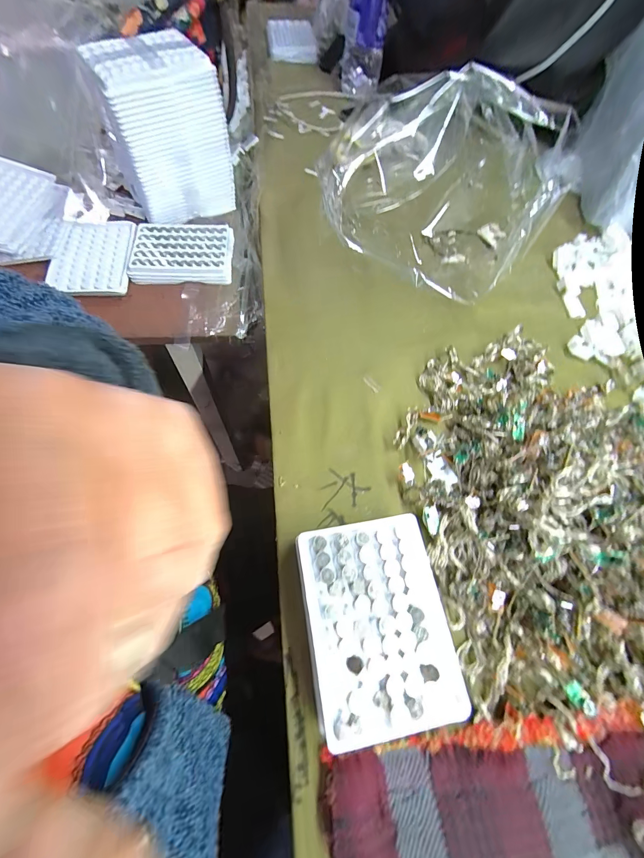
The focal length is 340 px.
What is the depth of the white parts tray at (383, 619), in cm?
24.7
